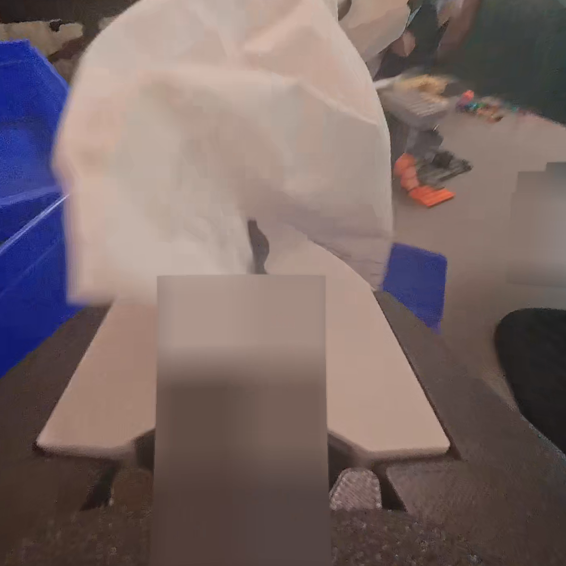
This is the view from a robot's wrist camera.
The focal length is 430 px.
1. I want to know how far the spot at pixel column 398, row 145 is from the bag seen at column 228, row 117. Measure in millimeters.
My estimate is 491 mm.
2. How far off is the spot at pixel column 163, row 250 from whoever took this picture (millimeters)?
The depth is 90 mm.
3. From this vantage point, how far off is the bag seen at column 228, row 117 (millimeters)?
It's roughly 94 mm from the lens.
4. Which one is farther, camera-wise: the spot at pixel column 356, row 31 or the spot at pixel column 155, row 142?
It's the spot at pixel column 356, row 31.
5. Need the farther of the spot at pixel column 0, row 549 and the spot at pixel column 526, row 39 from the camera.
the spot at pixel column 526, row 39
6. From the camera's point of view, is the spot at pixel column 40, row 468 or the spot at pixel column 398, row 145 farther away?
It would be the spot at pixel column 398, row 145.
